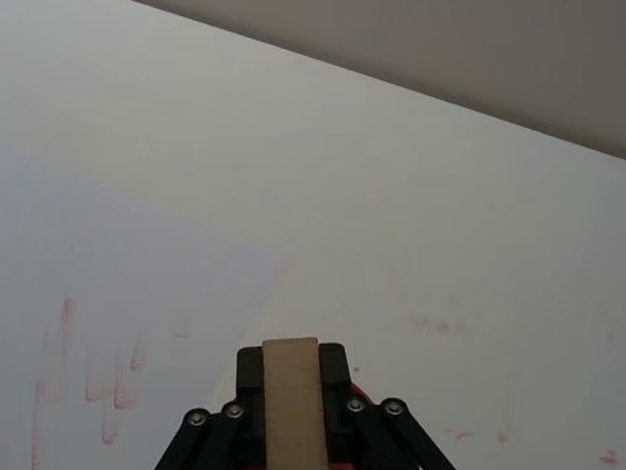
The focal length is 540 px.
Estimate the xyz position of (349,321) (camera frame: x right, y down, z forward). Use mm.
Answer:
(16, 39, 245)

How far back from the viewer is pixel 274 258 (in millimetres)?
261

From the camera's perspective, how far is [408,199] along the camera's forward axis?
0.306 m

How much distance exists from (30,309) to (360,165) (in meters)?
0.192

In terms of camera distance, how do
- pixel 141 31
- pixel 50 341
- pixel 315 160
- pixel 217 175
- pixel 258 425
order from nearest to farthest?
1. pixel 258 425
2. pixel 50 341
3. pixel 217 175
4. pixel 315 160
5. pixel 141 31

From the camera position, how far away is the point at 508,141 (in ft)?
1.155

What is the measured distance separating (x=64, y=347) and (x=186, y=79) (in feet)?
0.656

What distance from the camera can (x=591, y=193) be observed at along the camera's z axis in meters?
0.334

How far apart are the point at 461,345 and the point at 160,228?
0.499ft

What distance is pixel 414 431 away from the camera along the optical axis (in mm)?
136

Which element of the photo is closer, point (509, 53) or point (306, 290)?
point (306, 290)

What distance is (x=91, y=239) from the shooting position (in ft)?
0.815

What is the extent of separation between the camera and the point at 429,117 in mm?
357

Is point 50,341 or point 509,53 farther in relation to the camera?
point 509,53

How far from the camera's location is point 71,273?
0.234m

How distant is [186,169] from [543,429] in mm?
212

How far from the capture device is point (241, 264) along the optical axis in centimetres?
25.6

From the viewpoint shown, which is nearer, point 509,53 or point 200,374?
point 200,374

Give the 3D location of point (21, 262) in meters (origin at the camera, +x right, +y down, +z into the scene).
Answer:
(-0.132, 0.013, 0.233)

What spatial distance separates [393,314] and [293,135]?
13.1cm

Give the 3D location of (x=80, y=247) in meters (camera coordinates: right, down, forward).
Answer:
(-0.109, 0.006, 0.244)

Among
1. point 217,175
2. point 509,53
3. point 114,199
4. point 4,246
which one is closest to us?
point 4,246

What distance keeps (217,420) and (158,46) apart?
0.978 ft
